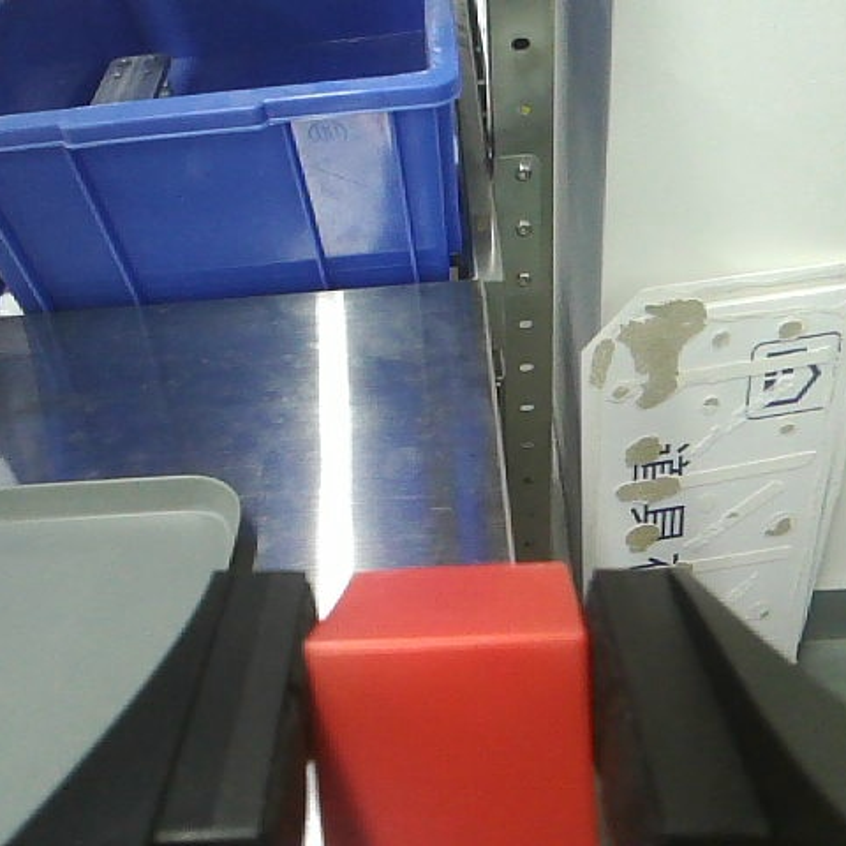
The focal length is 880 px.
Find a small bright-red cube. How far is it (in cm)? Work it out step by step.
Location: (446, 677)
Opposite edges: (314, 716), (594, 702)
Apparent size = √((594 − 314)² + (716 − 702)²) = 280 px
Physical size ≈ 3.1 cm
Depth = focal length × physical size ÷ apparent size = 880 × 3.1 ÷ 280 = 9.7 cm
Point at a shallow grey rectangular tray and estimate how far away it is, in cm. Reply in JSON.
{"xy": [29, 601], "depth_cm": 38.9}
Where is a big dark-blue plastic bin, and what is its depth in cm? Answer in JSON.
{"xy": [205, 159], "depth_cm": 53.0}
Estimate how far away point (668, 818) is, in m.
0.07
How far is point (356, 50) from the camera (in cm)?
89.7
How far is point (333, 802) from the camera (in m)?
0.10
